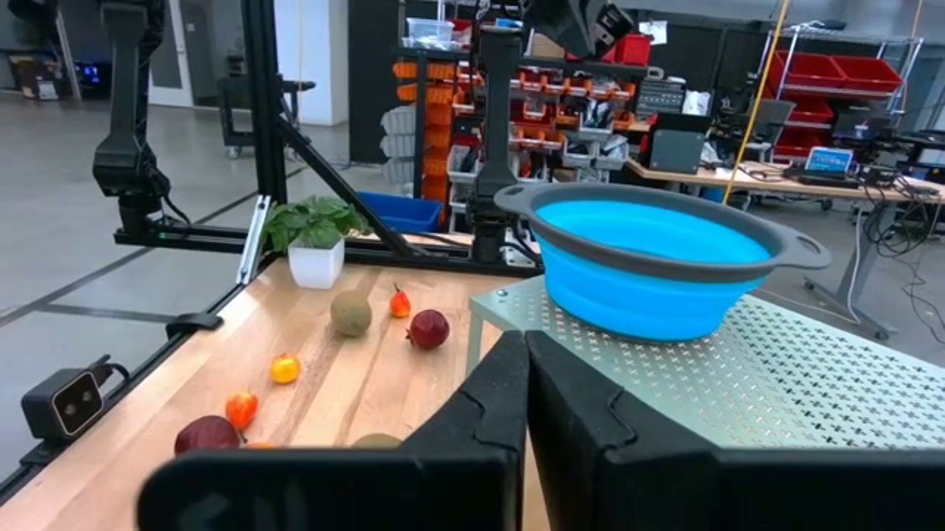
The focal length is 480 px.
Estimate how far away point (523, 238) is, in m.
0.85
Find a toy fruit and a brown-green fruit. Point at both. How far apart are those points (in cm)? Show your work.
Toy fruit: at (428, 332), depth ≈ 57.9 cm
Brown-green fruit: at (349, 304), depth ≈ 59.8 cm
Difference in the image plane ≈ 10.7 cm
Depth difference = 59.8 - 57.9 = 1.9 cm
Straight-line distance = sqrt(difference in the image plane^2 + depth difference^2) = sqrt(10.7^2 + 1.9^2) = 10.9 cm
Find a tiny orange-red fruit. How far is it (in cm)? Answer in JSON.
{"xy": [241, 403], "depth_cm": 44.4}
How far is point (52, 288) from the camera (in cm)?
232.7
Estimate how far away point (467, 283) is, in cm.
78.5
